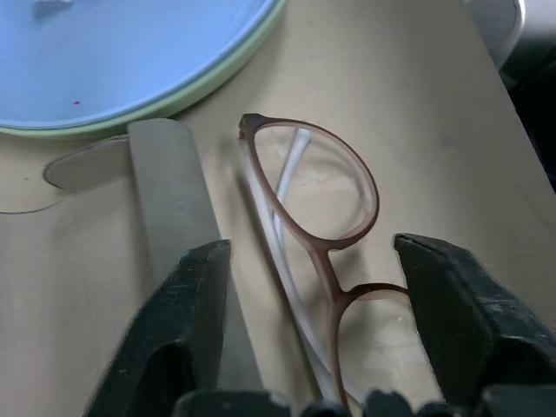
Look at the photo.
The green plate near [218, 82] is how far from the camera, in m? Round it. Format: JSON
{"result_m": 0.14}
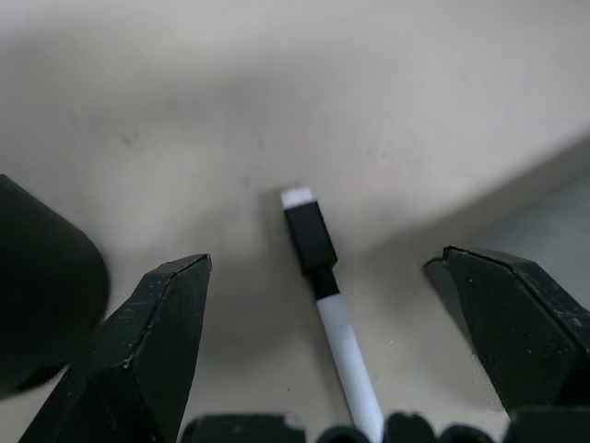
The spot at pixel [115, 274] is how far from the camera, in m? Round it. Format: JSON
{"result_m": 0.13}
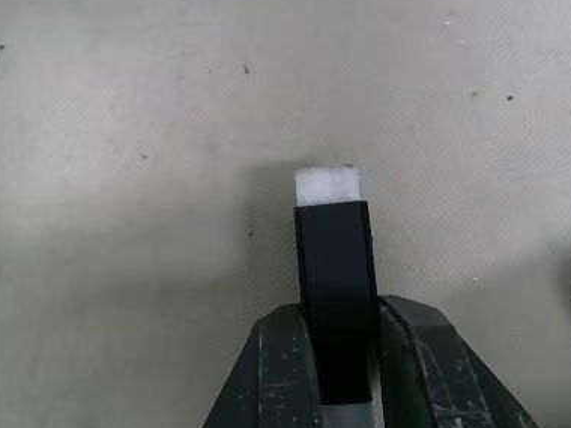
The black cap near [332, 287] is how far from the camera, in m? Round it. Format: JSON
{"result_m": 0.09}
